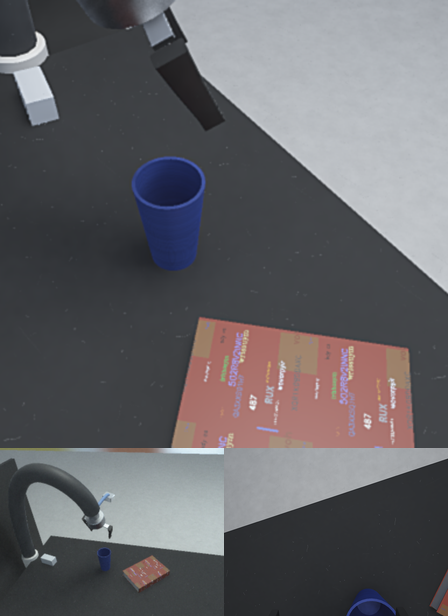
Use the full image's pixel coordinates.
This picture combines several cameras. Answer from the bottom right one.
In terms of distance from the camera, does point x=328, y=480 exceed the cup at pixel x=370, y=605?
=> yes
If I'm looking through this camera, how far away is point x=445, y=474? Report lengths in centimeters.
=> approximately 33.9 cm
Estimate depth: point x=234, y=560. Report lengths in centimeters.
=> approximately 37.5 cm
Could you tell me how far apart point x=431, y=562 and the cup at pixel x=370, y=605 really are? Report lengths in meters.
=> approximately 0.131 m
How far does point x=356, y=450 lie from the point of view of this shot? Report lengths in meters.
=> approximately 1.123 m
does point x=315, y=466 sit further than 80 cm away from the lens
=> yes
